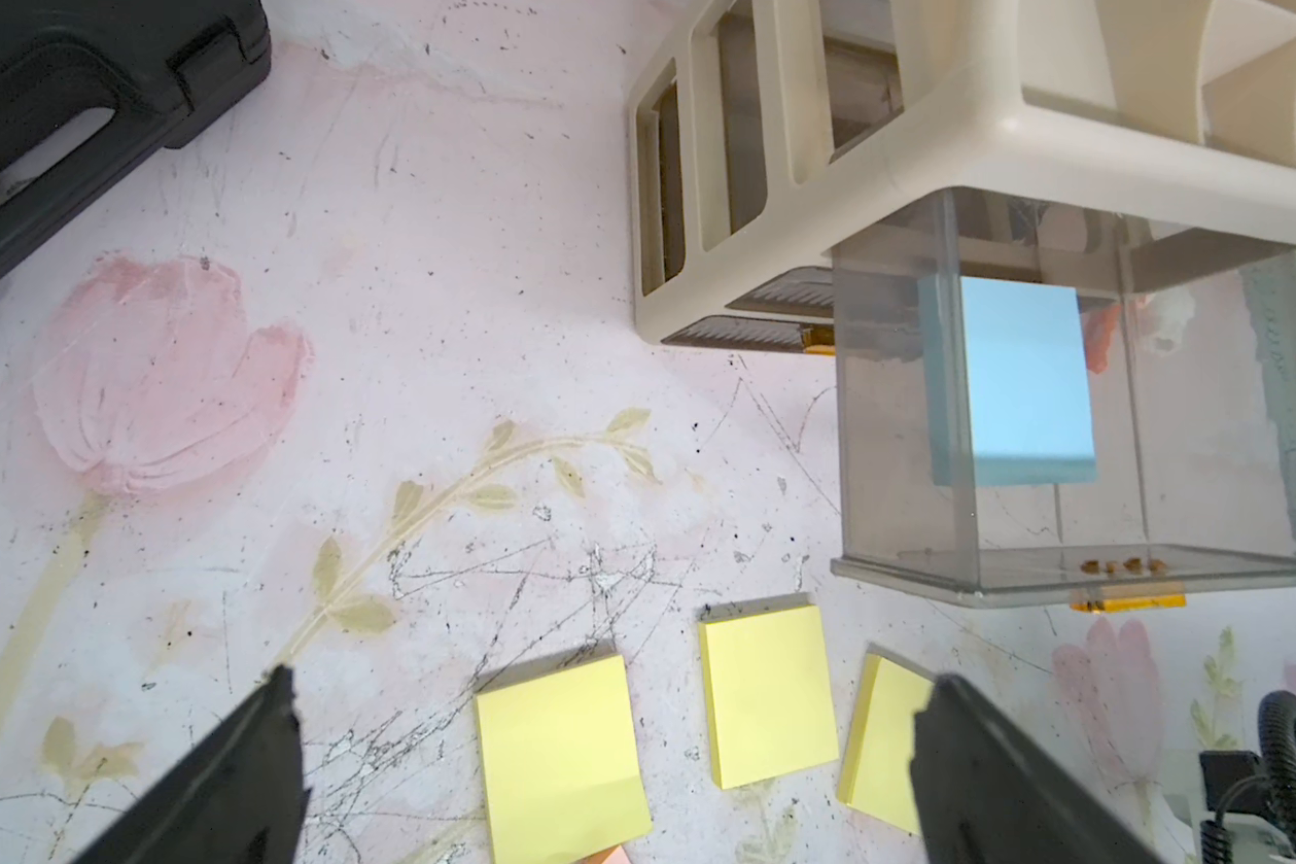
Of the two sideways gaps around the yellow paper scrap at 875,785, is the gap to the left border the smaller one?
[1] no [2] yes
1
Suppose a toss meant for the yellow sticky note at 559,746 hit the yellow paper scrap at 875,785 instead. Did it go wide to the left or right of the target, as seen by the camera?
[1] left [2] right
2
